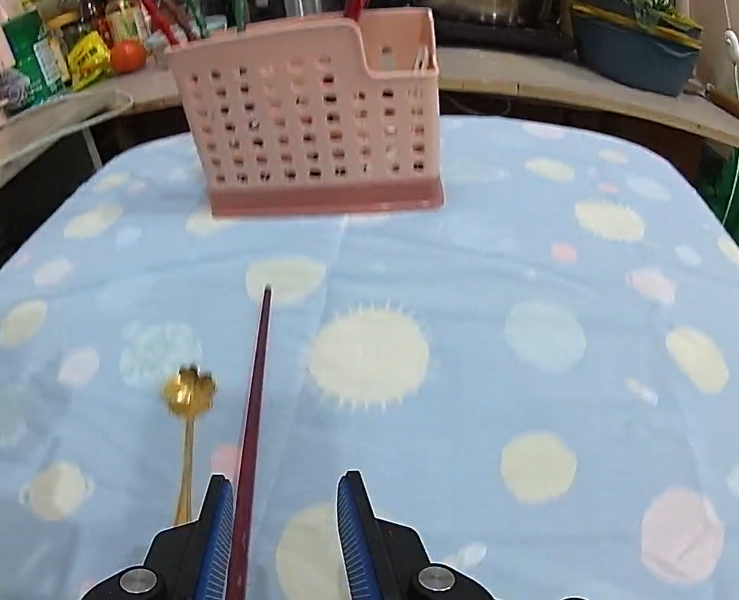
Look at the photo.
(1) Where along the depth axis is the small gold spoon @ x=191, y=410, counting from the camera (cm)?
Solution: approximately 22.1 centimetres
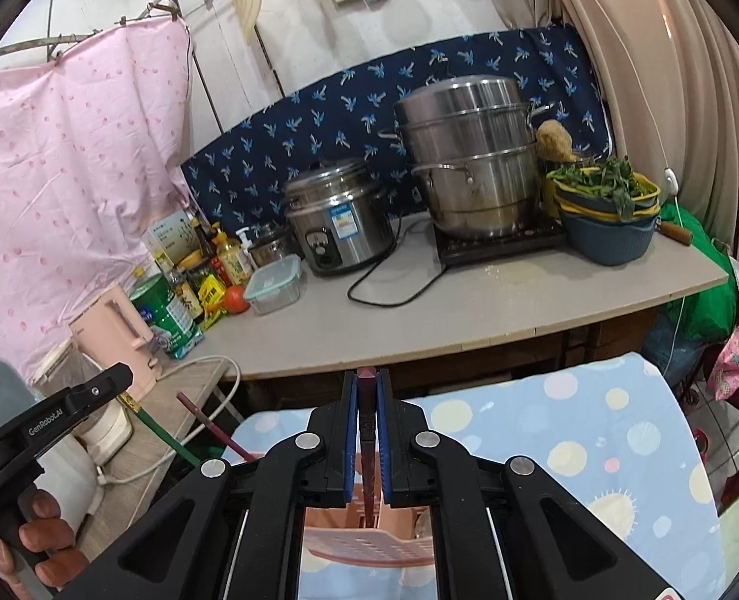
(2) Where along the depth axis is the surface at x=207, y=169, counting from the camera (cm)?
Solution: approximately 93.3 centimetres
